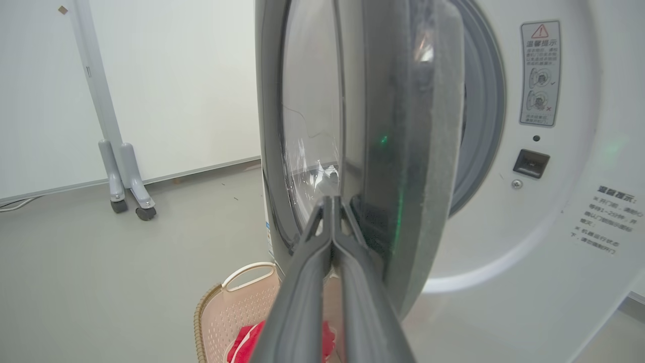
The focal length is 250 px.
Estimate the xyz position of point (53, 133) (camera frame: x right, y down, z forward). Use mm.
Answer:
(-937, -241, 816)

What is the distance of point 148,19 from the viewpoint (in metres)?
0.788

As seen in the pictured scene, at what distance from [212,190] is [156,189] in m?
0.229

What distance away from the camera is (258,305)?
43.0cm

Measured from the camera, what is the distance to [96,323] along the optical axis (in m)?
0.439

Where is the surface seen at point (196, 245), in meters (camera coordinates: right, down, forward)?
(-0.342, 0.117, 0.668)

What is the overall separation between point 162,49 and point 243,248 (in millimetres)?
761

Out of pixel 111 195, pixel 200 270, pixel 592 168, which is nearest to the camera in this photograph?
pixel 592 168

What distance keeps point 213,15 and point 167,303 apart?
99.6 cm

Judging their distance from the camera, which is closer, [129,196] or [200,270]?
[200,270]

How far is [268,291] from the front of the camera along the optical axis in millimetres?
442

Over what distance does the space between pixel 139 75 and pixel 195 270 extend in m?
0.722

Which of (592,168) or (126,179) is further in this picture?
(126,179)

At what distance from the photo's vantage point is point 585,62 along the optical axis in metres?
0.139

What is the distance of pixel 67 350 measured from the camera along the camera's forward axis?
0.385 m

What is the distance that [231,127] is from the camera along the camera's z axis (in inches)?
40.93

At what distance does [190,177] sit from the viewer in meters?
1.107

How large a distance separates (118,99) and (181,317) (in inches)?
31.33

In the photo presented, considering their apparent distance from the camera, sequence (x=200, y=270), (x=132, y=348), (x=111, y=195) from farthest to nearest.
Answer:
(x=111, y=195) > (x=200, y=270) > (x=132, y=348)

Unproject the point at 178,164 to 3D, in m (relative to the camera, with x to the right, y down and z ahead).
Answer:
(-0.570, -0.151, 0.973)

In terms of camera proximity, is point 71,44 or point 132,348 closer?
point 132,348

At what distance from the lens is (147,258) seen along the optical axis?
0.616 metres

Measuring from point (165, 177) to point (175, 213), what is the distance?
20.7 centimetres
